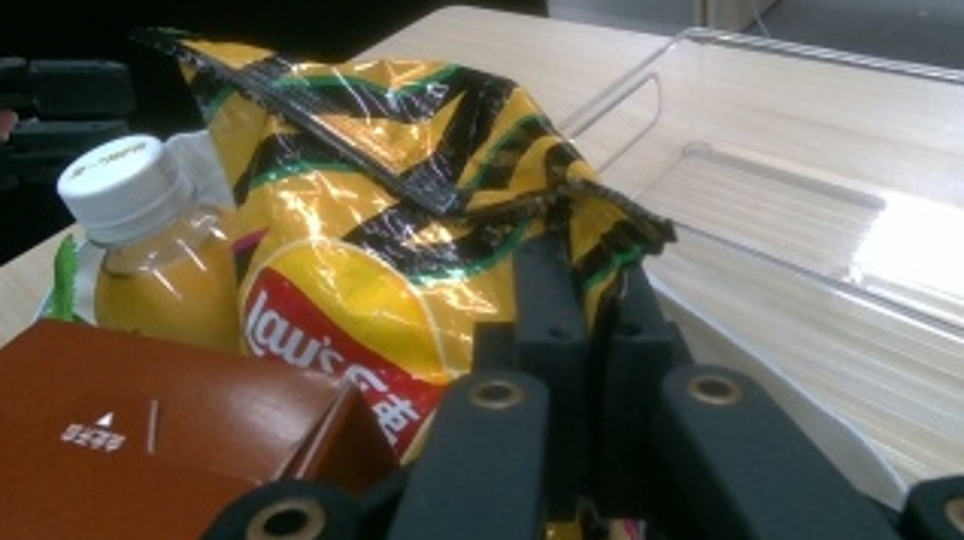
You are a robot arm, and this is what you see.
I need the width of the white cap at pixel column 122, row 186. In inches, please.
1.1 in

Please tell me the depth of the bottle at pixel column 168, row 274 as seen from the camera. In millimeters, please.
184 mm

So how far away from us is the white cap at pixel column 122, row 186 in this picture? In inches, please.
6.7 in

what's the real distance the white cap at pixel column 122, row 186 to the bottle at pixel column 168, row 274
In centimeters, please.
2.8 cm

